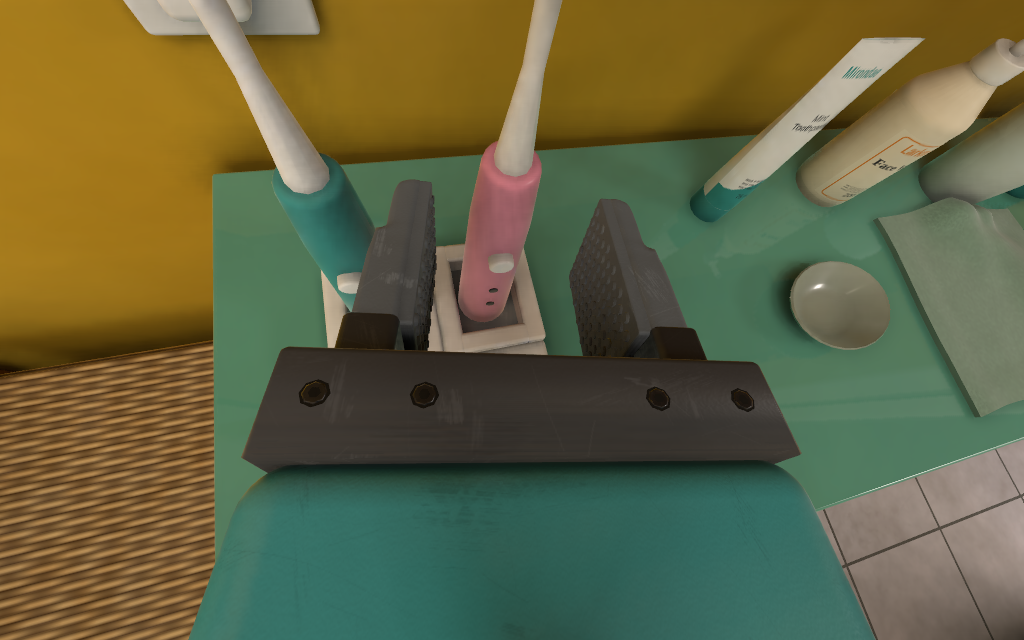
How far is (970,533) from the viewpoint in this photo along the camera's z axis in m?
1.22

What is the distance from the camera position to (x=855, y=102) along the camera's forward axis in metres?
0.39

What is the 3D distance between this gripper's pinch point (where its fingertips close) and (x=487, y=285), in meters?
0.07

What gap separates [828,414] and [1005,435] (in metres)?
0.18

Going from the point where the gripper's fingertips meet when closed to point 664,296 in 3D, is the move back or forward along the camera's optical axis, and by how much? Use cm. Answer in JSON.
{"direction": "back", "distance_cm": 3.4}

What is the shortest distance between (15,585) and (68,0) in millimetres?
570

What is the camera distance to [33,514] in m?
0.40

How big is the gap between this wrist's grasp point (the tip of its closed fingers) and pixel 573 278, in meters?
0.03

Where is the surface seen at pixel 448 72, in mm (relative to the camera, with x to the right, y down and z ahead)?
(-44, -173, 254)

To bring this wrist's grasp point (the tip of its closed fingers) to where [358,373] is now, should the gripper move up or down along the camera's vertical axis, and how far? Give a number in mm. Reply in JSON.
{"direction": "down", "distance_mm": 39}

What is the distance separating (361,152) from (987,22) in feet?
1.83

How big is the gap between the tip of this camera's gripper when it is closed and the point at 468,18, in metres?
0.18

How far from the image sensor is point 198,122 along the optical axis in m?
0.25

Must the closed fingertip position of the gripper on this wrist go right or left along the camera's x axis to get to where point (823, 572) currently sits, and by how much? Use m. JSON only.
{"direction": "right", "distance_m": 0.048}

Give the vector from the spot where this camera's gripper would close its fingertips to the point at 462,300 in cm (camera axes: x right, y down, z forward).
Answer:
(-3.2, 1.7, 11.5)

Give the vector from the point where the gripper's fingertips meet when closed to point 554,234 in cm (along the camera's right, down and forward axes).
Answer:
(3.6, -4.2, 18.0)

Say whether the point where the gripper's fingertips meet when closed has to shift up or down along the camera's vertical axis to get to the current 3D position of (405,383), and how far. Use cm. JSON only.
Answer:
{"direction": "down", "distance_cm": 4.1}

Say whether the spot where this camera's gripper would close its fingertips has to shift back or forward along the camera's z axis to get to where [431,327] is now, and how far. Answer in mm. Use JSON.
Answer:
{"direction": "forward", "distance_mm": 111}

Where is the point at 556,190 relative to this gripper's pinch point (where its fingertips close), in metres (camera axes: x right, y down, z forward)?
(0.040, -0.084, 0.193)

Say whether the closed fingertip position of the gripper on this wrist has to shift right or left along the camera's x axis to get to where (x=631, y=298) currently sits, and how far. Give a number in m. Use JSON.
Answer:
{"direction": "right", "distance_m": 0.031}
